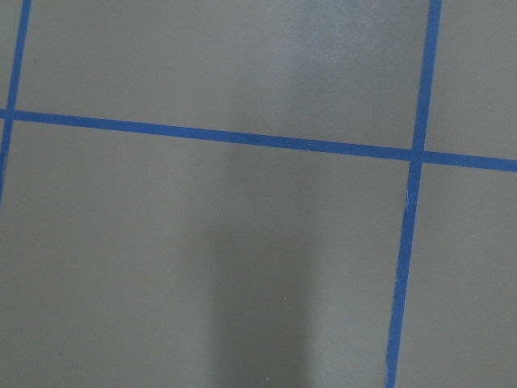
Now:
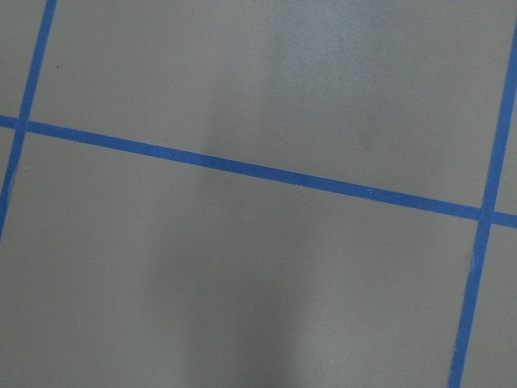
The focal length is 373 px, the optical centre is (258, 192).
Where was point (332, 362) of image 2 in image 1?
[287, 298]
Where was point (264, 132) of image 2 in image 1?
[213, 99]
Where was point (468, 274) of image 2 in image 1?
[404, 210]
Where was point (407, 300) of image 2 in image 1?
[350, 238]
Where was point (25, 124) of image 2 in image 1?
[12, 113]
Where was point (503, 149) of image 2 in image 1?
[428, 93]
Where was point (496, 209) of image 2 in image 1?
[425, 149]
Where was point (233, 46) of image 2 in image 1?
[180, 27]
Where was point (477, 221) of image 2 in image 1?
[409, 161]
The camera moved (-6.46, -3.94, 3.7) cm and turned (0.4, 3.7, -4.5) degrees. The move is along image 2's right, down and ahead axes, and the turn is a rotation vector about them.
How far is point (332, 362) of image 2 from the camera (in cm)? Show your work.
Same point in image 1: (287, 298)
Lens distortion: small
With the camera's turn undone = (287, 298) rotated by (-0.4, -3.7, 4.5) degrees = (254, 302)
Shift in x = 254 - 332 = -78 px
Pixels from centre = 254 - 258 = -4 px
Depth = (focal length * move right - pixels from centre * move ahead) / shift = (373 * (-6.46) - (-4) * 3.7) / (-78) = (-2409.58 - (-14.8)) / (-78) = -2394.78 / (-78) = 30.7 cm
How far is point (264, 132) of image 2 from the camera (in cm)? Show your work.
Same point in image 1: (213, 99)
Lens distortion: small
With the camera's turn undone = (213, 99) rotated by (-0.4, -3.7, 4.5) degrees = (196, 97)
Shift in x = 196 - 264 = -68 px
Pixels from centre = 196 - 258 = -62 px
Depth = (focal length * move right - pixels from centre * move ahead) / shift = (373 * (-6.46) - (-62) * 3.7) / (-68) = (-2409.58 - (-229.4)) / (-68) = -2180.18 / (-68) = 32.1 cm
